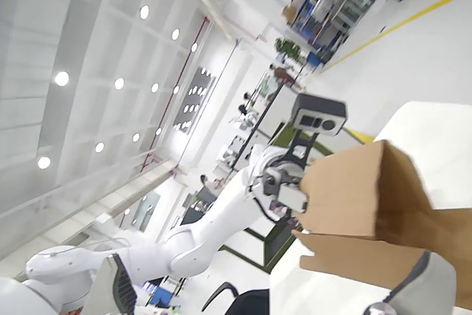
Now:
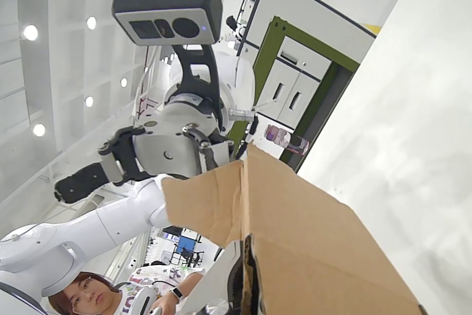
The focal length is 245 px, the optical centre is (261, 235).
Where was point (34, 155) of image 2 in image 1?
[30, 184]
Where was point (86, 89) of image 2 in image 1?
[99, 136]
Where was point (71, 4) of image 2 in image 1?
[105, 65]
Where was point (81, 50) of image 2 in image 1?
[104, 103]
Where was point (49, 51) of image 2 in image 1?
[74, 98]
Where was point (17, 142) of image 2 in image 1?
[18, 169]
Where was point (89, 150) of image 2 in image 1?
[86, 190]
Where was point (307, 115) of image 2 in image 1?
hidden
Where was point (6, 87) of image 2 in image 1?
[25, 119]
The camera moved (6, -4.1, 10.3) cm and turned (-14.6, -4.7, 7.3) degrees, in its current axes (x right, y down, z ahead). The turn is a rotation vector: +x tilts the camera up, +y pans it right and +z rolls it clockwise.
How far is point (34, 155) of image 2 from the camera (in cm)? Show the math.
In image 1: (30, 184)
Lens distortion: too large to triangulate
Depth by eye: about 378.4 cm
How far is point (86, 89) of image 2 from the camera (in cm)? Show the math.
In image 1: (99, 136)
Lens distortion: too large to triangulate
Depth by eye: about 406.6 cm
